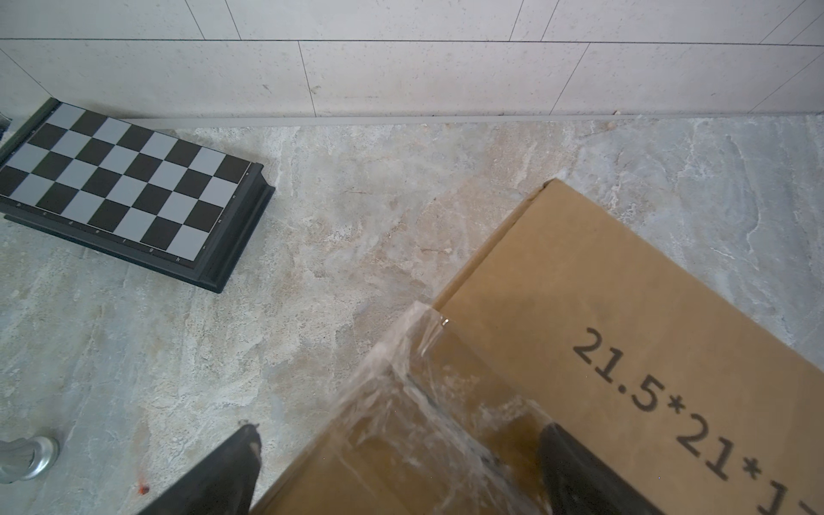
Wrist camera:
Is the chessboard at <120, 187> positioned less than 0.6 m from the arm's fingertips?
A. Yes B. No
A.
